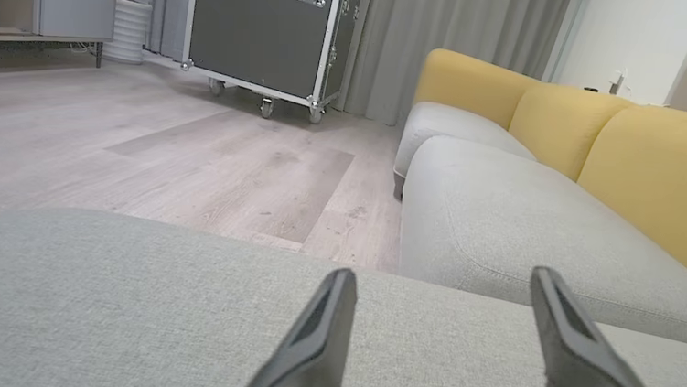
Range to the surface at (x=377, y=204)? 177.0 centimetres
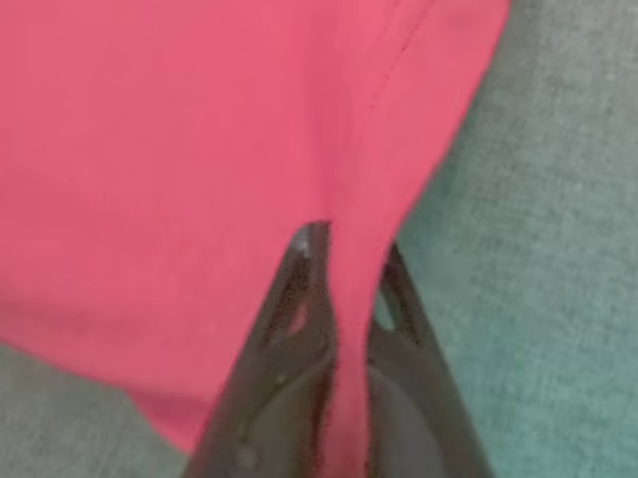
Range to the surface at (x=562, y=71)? 14.1 centimetres
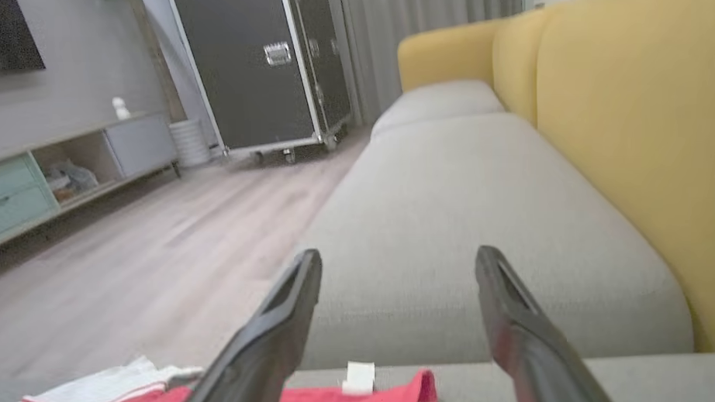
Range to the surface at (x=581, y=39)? 82.3 centimetres
